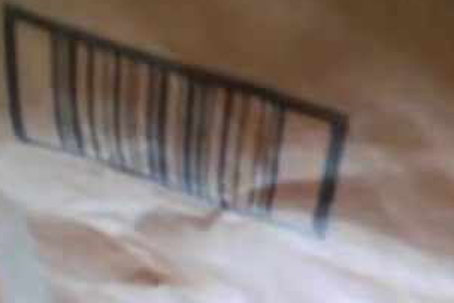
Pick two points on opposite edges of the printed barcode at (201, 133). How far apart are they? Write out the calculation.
True size ≈ 7.6 cm
Opposite edges: (6, 70), (337, 178)
Size in the image = √((337 − 6)² + (178 − 70)²) = 348 px
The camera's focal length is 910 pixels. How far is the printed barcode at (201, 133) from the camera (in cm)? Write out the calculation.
Depth = focal length × true size ÷ size in the image = 910 × 7.6 ÷ 348 = 19.9 cm
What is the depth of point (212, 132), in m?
0.191
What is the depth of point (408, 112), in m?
0.174
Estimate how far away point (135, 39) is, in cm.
18.2
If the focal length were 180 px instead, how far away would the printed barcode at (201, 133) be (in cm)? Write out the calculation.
Depth = focal length × true size ÷ size in the image = 180 × 7.6 ÷ 348 = 3.9 cm
